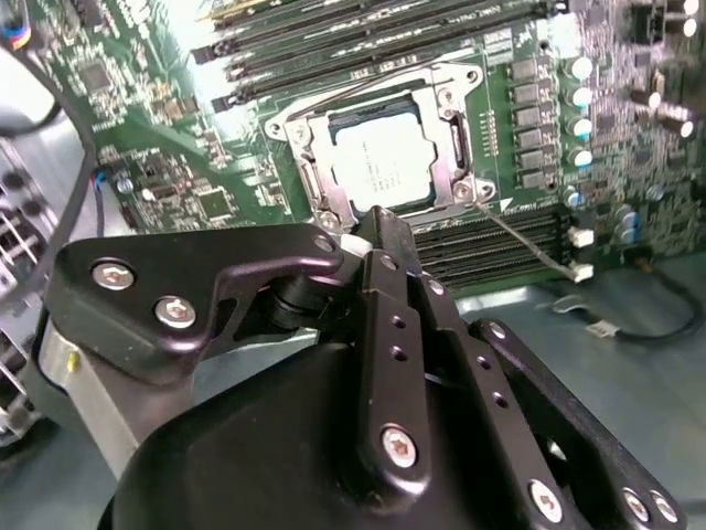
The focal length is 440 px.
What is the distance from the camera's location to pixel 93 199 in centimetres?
25.3

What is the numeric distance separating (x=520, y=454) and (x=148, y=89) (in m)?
0.215

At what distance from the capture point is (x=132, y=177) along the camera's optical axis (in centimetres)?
22.8

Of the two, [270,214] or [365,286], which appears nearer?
[365,286]

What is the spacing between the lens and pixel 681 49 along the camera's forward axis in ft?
0.614

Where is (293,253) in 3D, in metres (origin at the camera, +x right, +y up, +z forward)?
(-0.014, 0.002, 0.106)

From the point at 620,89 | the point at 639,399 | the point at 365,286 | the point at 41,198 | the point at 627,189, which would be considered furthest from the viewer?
the point at 41,198

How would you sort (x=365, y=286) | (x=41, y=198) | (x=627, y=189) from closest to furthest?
(x=365, y=286) < (x=627, y=189) < (x=41, y=198)

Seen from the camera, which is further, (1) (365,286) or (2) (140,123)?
(2) (140,123)

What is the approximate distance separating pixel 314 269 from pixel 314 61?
12.5 centimetres

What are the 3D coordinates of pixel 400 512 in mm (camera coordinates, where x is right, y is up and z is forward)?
(7, -36, 62)

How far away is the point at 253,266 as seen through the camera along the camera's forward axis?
9.5cm

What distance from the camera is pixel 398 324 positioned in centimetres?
9.7

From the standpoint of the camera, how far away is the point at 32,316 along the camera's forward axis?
0.790 feet

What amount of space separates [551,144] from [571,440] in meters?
0.156

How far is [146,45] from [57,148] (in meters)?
0.086

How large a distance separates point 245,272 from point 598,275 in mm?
220

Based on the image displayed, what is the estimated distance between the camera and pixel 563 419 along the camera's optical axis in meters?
0.098

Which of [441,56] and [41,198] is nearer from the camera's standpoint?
[441,56]

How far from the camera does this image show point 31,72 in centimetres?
19.6

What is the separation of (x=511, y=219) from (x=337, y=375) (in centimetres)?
17.4

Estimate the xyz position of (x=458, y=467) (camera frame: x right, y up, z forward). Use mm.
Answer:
(18, -36, 75)

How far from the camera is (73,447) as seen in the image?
242 millimetres
